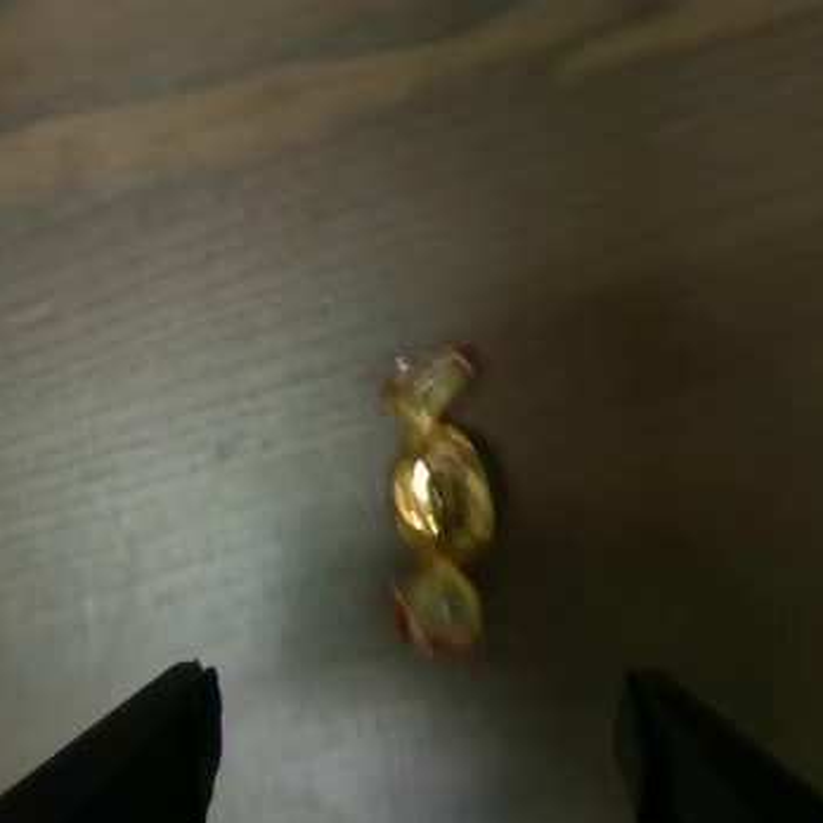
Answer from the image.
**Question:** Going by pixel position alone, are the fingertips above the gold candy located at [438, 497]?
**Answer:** No.

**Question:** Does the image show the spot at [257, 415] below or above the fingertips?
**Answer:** The spot at [257, 415] appears above the fingertips in the image.

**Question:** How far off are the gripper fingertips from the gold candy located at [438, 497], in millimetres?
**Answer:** Around 48 millimetres to the gold candy located at [438, 497].

